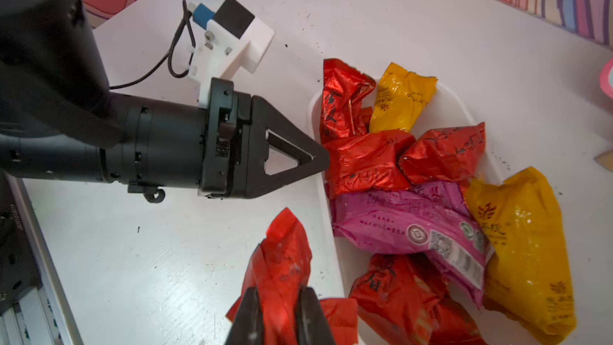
With the gripper at the image centre, which of its sides is less likely to bump the red bag located at 445,153, left or right? -> Left.
Someone facing the camera is told to glance toward the red bag located at 445,153. With 12 o'clock straight ahead, should they glance nearer 3 o'clock or 9 o'clock? -> 9 o'clock.
